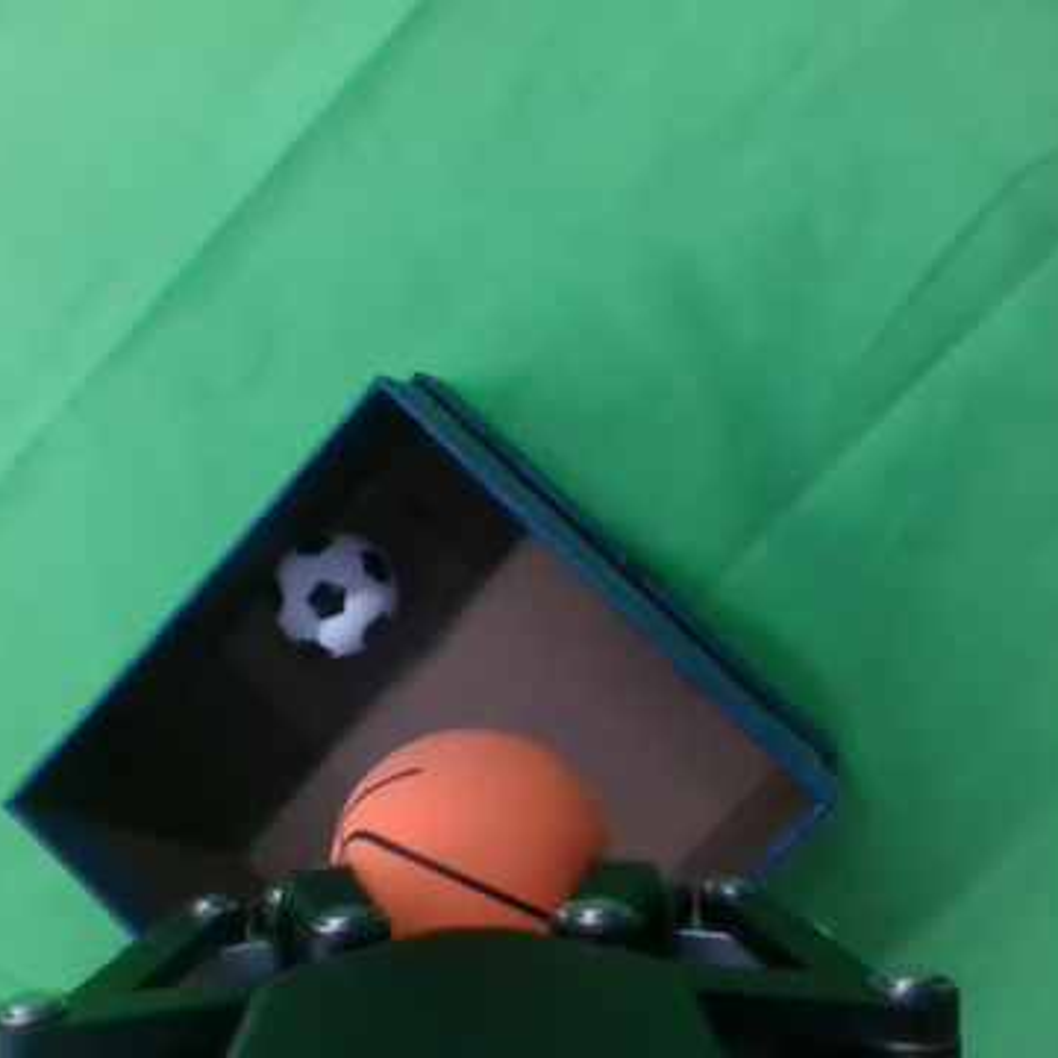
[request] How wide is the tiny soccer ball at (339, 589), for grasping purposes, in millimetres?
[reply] ~32mm
